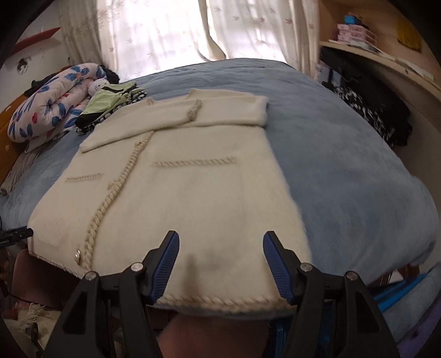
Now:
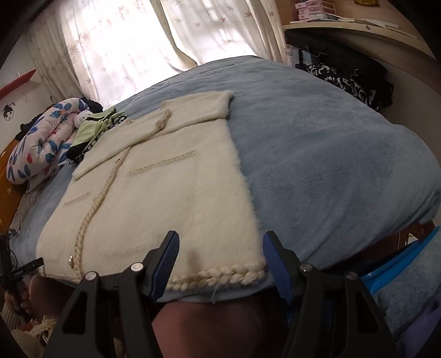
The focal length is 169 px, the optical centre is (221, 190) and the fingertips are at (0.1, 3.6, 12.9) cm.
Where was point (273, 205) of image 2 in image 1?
[323, 241]
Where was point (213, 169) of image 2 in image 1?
[261, 186]
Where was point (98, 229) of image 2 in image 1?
[118, 227]
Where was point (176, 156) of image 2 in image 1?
[214, 159]
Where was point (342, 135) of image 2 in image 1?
[374, 181]
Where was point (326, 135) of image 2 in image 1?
[360, 175]
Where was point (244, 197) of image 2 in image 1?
[301, 230]
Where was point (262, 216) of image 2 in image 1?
[314, 250]
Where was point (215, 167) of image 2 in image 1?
[263, 185]
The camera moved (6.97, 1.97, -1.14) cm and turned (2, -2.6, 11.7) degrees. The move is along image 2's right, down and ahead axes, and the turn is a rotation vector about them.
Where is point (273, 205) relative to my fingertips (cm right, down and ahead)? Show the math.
In image 1: (323, 241)
Lens distortion: too large to triangulate
Estimated depth ≈ 15.3 cm
Right of the camera ≈ 4.9 cm
Down from the camera ≈ 1.5 cm
From the fingertips = (right, down, depth) - fingertips = (4.9, 1.5, 15.3) - (0.1, 3.6, 12.9) = (4.8, -2.1, 2.4) cm
Would the fingertips close on that exact spot? no
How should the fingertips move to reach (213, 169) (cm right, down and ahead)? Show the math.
In image 1: (261, 186)
Lens distortion: small
With the camera's turn undone = (261, 186) rotated by (-2, 2.6, -11.7) degrees = (268, 183)
Parallax in x = 268 - 213 = 55 px
Pixels from centre = 268 - 221 = 47 px
Depth = (focal length × move right - pixels from centre × move ahead) / parallax = (169 × 6.97 - 47 × (-1.14)) / 55 = (1177.93 - (-53.58)) / 55 = 1231.51 / 55 = 22.4 cm
Right of the camera = (x - centre x) × depth / focal length = (213 - 221) × 22.4 / 169 = -1.1 cm
Down from the camera = (y - centre y) × depth / focal length = (169 - 190) × 22.4 / 169 = -2.8 cm
From the fingertips = (right, down, depth) - fingertips = (-1.1, -2.8, 22.4) - (0.1, 3.6, 12.9) = (-1.2, -6.4, 9.5) cm
Would the fingertips close on that exact spot? no
